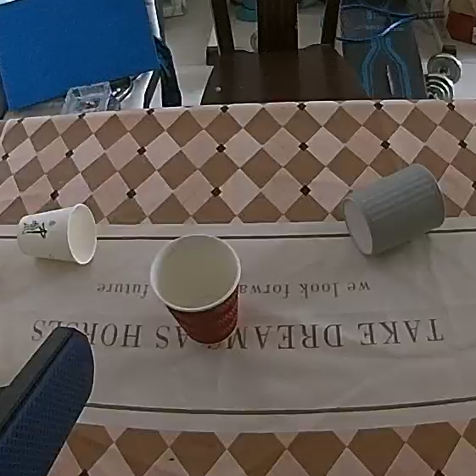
Copying the photo's arrangement of the red paper cup at pixel 196,274 and the grey ribbed cup at pixel 394,209 onto a shelf, which side would the red paper cup at pixel 196,274 occupy, left or right? left
From the viewpoint of someone standing in front of the camera but facing toward the lens, on which side, right or left, does the red paper cup at pixel 196,274 sit relative to the grey ribbed cup at pixel 394,209? right
